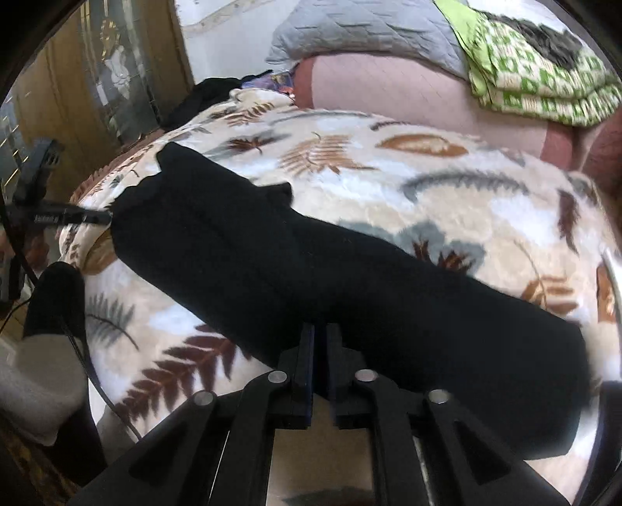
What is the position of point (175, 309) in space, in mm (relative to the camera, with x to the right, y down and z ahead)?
(-126, 36, 183)

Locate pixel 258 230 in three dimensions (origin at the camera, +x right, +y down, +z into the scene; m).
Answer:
(-0.047, -0.031, 0.188)

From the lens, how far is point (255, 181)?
0.992 ft

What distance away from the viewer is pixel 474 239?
19.8cm

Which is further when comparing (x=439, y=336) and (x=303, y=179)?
(x=303, y=179)

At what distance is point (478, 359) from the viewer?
0.12 m

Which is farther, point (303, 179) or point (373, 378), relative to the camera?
point (303, 179)

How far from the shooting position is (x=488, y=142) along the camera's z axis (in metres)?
0.37

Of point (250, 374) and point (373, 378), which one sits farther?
point (250, 374)

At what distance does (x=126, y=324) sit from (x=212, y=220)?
0.458ft

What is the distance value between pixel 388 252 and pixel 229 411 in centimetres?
13.9

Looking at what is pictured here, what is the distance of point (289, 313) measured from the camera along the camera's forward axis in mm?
154

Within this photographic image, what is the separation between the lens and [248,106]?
0.58 m

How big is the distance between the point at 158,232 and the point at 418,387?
0.28 m

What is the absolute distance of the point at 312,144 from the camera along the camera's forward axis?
36.2cm

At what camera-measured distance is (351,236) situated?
0.17 m

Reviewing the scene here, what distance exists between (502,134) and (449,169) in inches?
11.06

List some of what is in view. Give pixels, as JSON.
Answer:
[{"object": "pale grey sleeve", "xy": [35, 374]}]
